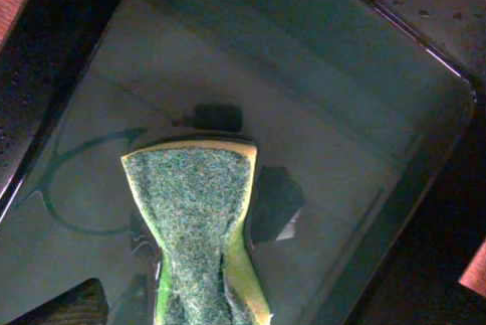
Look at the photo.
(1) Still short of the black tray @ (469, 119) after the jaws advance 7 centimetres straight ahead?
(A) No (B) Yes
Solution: (B)
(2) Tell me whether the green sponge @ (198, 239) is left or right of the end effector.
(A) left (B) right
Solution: (A)
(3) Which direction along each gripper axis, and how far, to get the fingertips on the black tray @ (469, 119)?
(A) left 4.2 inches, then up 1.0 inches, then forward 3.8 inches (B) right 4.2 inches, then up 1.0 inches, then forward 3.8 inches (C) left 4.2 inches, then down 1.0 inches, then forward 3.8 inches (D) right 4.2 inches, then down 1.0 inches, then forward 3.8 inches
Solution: (B)
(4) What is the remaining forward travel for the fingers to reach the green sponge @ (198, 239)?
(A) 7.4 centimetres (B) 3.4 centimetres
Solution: (B)
